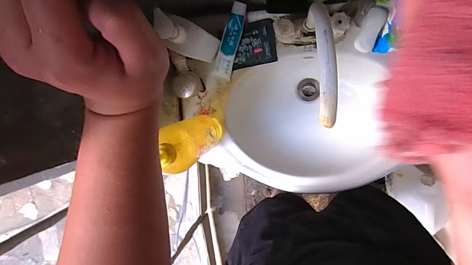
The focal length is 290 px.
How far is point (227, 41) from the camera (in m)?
0.612
